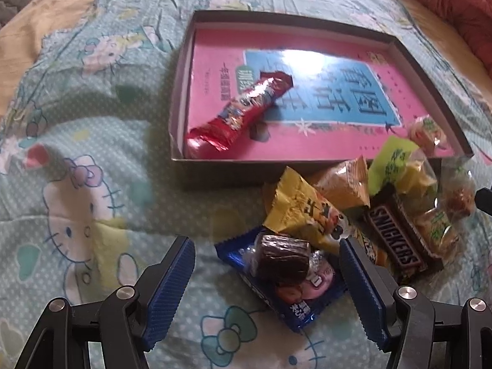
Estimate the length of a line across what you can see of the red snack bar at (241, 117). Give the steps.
Actual span: about 2.5 cm
Edge pixels: (229, 102), (249, 128)
Apparent span = sqrt((249 - 229)^2 + (128 - 102)^2) = 33 px
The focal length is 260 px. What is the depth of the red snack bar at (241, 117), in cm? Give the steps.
Distance = focal length * actual span / apparent span = 260 * 2.5 / 33 = 19.7 cm
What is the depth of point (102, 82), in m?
0.208
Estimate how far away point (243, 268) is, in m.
0.146
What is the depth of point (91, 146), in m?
0.175
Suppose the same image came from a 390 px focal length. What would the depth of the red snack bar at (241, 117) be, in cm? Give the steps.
Distance = focal length * actual span / apparent span = 390 * 2.5 / 33 = 29.5 cm
